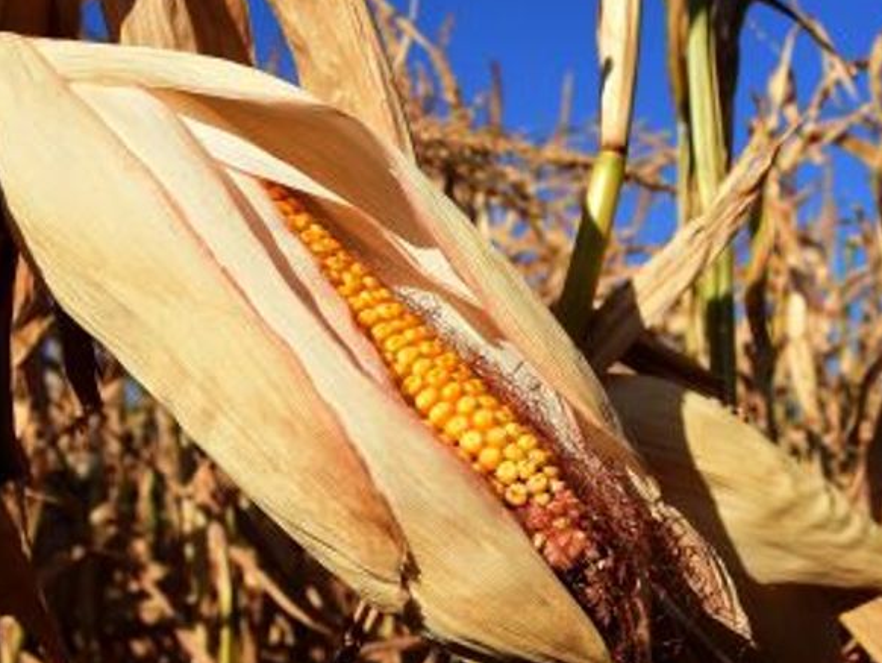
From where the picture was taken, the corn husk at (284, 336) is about 51.2 cm away.
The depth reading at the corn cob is 52.9 cm.
